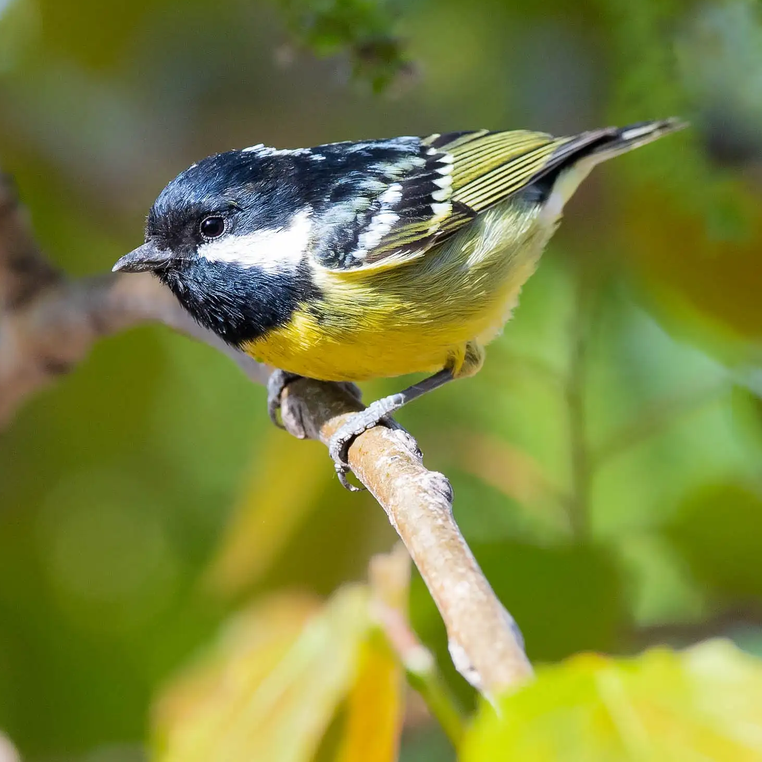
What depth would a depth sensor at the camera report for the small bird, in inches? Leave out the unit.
12.1
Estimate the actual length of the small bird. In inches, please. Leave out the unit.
3.9
